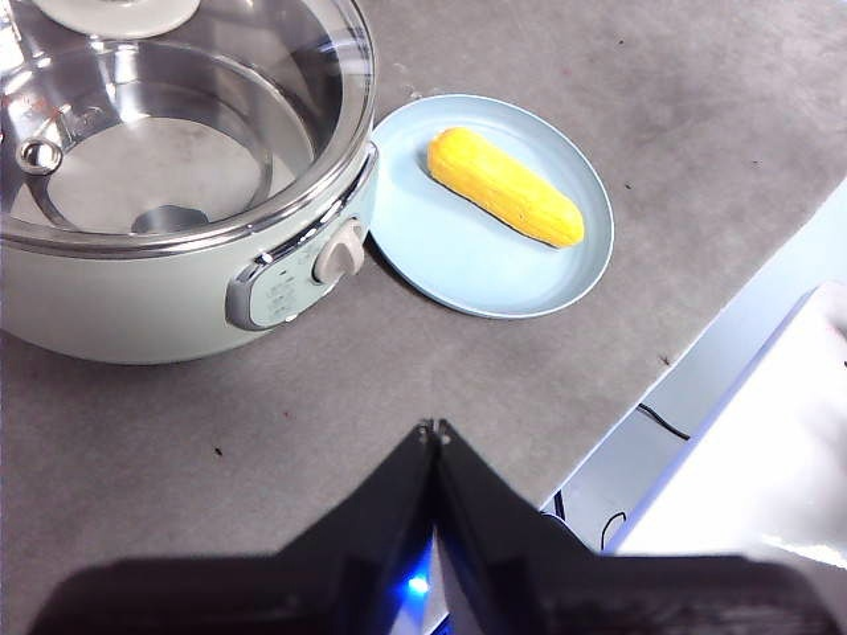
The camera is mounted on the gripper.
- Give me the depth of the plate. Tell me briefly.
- I'd estimate 0.435 metres.
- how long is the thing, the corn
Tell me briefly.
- Maybe 0.137 metres.
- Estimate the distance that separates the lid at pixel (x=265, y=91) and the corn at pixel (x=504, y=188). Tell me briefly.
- Estimated: 0.178 metres.
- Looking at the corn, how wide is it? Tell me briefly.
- It measures about 0.043 metres.
